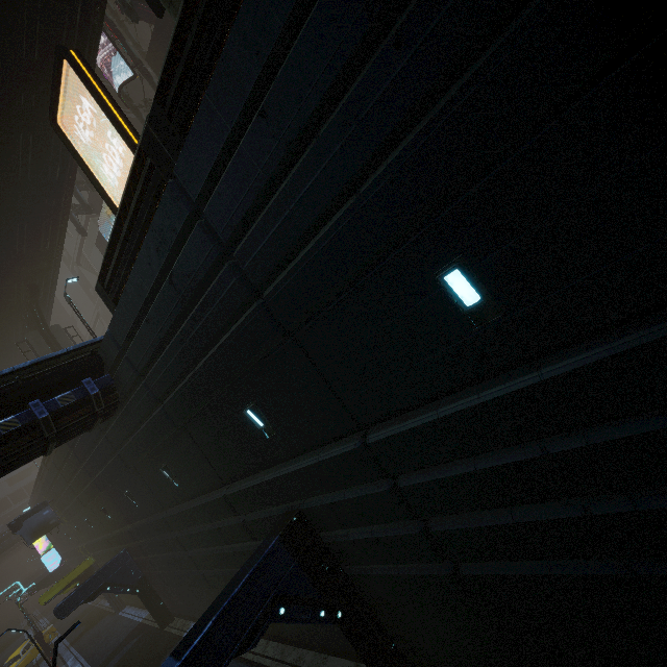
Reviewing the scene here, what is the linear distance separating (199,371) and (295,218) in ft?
15.7

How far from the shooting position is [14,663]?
85.6 ft

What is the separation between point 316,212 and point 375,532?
20.4 ft

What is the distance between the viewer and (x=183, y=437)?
1029 cm

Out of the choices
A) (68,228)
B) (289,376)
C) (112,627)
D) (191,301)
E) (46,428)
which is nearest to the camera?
(289,376)

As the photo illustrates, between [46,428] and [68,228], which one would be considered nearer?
[46,428]

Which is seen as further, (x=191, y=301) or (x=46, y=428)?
(x=46, y=428)

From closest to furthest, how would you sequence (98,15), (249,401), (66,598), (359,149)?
(359,149) < (249,401) < (98,15) < (66,598)

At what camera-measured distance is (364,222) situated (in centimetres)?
445

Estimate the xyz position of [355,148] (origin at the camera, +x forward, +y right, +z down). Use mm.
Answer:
(4156, 279, -2305)

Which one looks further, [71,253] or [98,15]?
[71,253]

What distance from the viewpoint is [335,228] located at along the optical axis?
4715 mm

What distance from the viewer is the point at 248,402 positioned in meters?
7.78

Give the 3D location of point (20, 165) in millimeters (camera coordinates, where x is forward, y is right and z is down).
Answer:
(15930, -14959, -8040)

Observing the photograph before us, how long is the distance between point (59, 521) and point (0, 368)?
15.1 metres

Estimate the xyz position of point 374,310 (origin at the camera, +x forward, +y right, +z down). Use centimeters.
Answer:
(510, 63, -36)

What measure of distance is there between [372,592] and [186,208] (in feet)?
29.7

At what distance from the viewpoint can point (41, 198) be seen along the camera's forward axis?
18125 mm

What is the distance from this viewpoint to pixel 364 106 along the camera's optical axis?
12.9ft

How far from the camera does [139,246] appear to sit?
8523mm

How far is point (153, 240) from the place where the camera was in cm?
707

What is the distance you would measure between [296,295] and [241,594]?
18.8ft

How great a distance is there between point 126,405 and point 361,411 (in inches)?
362
